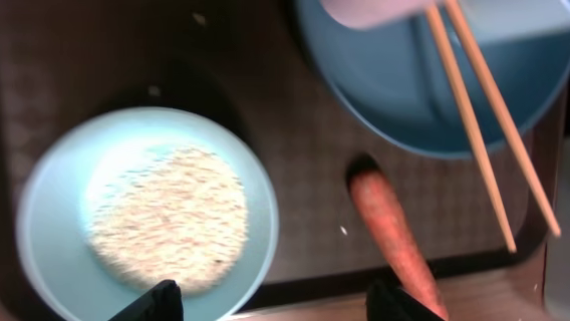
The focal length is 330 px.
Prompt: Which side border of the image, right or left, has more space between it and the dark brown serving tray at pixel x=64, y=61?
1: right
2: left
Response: 1: right

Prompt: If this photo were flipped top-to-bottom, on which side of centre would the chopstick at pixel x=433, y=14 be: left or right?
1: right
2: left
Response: 1: right

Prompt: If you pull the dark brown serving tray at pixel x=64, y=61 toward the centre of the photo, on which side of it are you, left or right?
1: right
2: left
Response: 1: right

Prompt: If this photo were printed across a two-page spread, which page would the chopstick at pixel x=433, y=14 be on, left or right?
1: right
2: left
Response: 1: right

